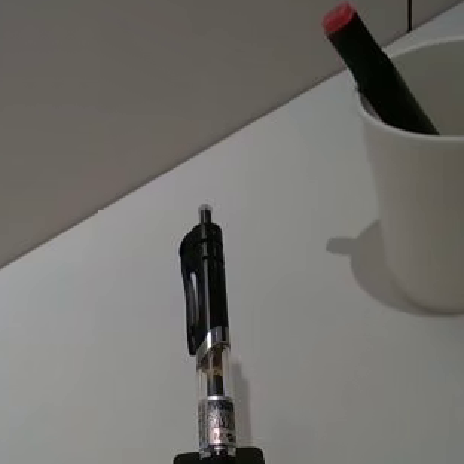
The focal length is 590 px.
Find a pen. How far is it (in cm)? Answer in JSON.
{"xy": [379, 81], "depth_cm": 25.6}
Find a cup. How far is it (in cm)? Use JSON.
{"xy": [458, 191], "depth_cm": 24.0}
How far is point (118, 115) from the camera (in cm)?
43.4
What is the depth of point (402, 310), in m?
0.313
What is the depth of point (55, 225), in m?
0.445
